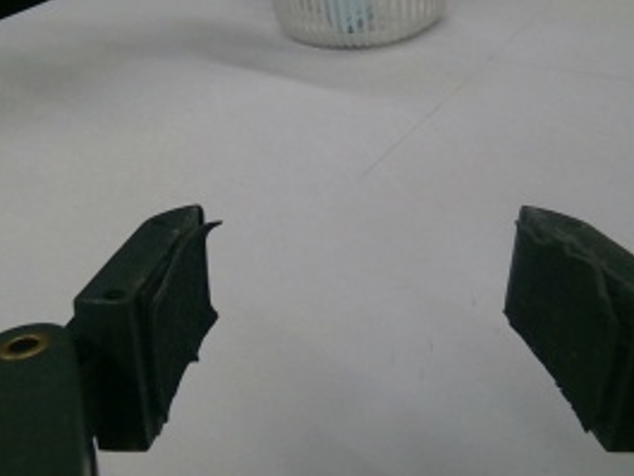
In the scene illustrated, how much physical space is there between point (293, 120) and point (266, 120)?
1.5cm

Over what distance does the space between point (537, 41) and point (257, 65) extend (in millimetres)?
177

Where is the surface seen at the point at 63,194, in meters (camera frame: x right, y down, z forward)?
(-0.130, -0.022, 0.266)

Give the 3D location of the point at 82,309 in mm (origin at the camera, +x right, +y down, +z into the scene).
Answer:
(-31, 10, 69)

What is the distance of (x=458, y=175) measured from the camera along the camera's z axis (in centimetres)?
22.8

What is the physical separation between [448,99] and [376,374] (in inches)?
6.77

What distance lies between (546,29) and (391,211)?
195 mm

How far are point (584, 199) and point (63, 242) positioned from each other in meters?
0.22

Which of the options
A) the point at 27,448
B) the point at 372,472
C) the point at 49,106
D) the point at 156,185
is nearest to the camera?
the point at 27,448

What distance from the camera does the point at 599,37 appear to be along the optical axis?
0.997 ft

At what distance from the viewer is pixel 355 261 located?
199 millimetres

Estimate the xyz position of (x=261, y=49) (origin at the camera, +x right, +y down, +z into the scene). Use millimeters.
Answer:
(-39, -135, 369)

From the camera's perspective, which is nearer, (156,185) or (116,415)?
(116,415)

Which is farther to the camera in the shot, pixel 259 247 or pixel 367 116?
pixel 367 116

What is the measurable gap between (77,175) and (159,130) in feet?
0.17

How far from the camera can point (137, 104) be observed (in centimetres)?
33.2

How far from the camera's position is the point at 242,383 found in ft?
0.55

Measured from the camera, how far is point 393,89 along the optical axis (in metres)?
0.29

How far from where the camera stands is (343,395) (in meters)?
0.16

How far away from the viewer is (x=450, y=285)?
0.18 metres

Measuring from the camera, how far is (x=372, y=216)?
0.22m

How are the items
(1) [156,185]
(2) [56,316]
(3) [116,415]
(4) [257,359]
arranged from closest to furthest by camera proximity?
(3) [116,415]
(4) [257,359]
(2) [56,316]
(1) [156,185]
